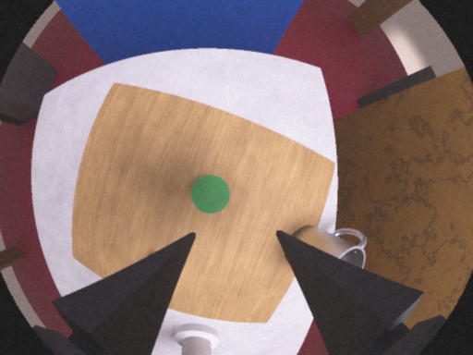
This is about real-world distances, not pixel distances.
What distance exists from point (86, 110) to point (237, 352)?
0.619 meters

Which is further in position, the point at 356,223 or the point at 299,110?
the point at 356,223

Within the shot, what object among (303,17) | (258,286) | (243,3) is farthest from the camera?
(303,17)

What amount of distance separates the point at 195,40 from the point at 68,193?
0.589 m

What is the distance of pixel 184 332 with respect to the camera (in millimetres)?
178

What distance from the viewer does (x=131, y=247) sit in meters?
0.187

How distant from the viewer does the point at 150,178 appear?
0.636 ft

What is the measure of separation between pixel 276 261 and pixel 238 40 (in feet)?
2.156

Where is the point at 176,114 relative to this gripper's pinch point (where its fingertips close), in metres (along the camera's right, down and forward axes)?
(-0.083, -0.136, 0.075)

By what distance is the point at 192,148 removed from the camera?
203 mm

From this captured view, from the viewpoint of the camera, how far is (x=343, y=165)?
0.529 metres

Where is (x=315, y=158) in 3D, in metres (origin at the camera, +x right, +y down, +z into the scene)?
(0.128, -0.031, 0.232)

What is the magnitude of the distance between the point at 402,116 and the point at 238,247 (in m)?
0.545

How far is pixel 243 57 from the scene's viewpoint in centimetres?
21.7

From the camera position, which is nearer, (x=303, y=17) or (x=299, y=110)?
(x=299, y=110)

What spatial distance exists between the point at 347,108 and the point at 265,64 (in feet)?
4.287

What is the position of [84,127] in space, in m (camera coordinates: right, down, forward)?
(-0.265, -0.088, 0.174)

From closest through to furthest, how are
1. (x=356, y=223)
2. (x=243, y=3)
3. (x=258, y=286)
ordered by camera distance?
(x=258, y=286)
(x=243, y=3)
(x=356, y=223)

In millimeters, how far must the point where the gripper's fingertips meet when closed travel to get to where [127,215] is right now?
172

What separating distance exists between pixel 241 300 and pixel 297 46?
165.1cm

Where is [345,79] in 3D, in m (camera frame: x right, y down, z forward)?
(1.063, -0.947, 1.066)

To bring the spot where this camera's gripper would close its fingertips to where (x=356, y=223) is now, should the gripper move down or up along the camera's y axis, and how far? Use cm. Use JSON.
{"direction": "down", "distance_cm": 12.4}

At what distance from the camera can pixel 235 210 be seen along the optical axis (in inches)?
8.35

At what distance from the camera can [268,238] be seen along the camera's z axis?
0.220 metres

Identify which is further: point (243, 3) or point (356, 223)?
point (356, 223)

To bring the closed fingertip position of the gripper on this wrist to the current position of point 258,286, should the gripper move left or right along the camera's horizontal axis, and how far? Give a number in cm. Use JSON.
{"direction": "right", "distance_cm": 3.7}

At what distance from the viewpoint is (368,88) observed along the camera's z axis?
1.133 meters
